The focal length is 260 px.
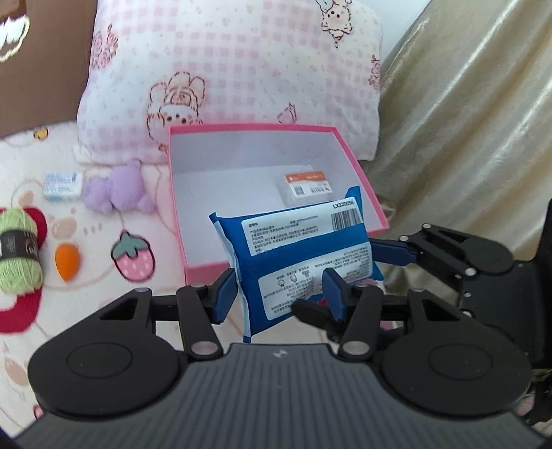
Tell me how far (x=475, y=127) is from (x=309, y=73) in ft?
1.473

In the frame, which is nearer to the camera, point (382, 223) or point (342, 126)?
point (382, 223)

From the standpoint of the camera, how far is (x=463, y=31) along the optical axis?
0.415m

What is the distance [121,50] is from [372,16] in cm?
50.5

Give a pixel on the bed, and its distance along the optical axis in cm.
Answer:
(86, 276), 28.4 cm

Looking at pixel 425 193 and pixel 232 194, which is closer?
pixel 232 194

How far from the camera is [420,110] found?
610 millimetres

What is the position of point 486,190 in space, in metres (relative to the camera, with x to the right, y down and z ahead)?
(0.501, -0.056, 0.467)

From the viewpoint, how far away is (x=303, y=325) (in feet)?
1.177

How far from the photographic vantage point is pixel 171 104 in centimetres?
36.9

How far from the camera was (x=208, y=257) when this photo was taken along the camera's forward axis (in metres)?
0.360

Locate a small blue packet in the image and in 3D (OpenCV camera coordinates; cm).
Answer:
(62, 187), at (-34.8, -4.4, 30.7)

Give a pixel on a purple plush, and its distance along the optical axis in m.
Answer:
(116, 190), 0.328 m

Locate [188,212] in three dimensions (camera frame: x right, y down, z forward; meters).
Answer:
(-0.140, -0.003, 0.390)

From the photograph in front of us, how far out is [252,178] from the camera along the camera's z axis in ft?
1.518

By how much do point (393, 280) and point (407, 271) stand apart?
58mm

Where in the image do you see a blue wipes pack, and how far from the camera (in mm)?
(304, 259), 151 mm

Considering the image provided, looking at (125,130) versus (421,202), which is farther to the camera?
(421,202)

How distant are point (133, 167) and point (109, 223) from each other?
0.096 meters

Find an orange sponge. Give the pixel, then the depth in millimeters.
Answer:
(67, 264), 261 millimeters

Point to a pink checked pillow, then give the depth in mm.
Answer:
(235, 69), 391 mm

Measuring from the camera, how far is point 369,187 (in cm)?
38.9

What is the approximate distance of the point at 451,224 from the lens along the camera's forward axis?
0.563m
